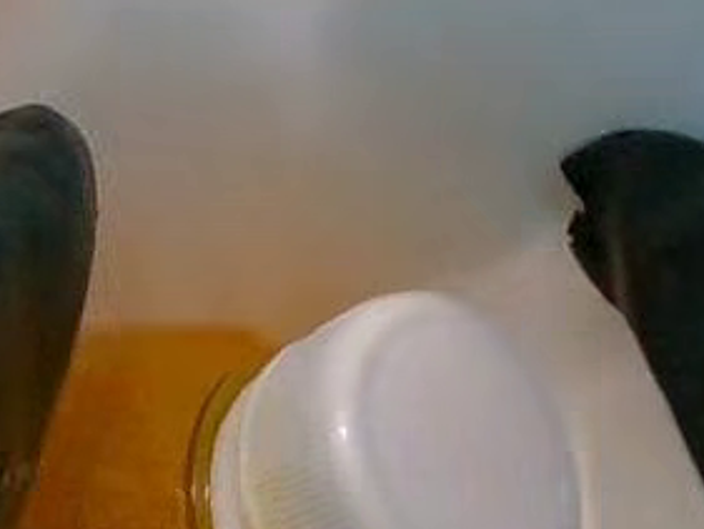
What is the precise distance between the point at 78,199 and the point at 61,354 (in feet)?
0.042

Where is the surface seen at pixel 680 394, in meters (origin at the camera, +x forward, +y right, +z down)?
(0.088, 0.027, 0.010)

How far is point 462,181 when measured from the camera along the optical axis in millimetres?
100

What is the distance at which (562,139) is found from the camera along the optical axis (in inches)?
4.05

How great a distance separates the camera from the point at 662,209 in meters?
0.085

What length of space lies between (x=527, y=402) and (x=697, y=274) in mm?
17

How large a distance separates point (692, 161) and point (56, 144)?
54 millimetres

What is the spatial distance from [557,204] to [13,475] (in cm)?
5.5

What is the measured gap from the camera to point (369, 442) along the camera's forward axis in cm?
8.0

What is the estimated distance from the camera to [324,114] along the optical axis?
3.96 inches

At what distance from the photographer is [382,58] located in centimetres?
9.7

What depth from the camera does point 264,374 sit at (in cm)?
8.9

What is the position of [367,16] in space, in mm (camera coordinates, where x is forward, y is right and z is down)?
(96, 1, -24)

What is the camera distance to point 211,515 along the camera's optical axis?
9.0cm

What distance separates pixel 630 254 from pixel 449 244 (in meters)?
0.020

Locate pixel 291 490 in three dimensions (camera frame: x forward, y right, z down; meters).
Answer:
(0.083, -0.005, 0.017)

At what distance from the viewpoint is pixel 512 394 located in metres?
0.083
